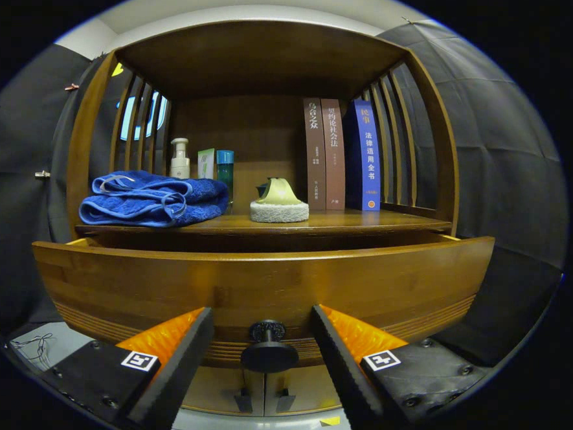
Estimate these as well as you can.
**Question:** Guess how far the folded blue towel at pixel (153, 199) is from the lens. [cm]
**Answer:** 20.0 cm.

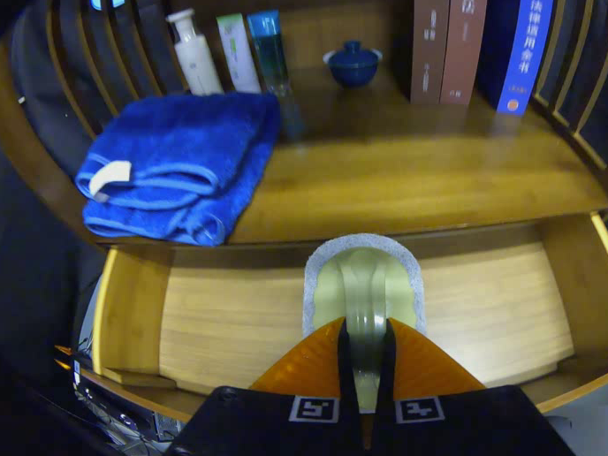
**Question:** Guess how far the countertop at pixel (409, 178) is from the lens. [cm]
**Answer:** 22.7 cm.

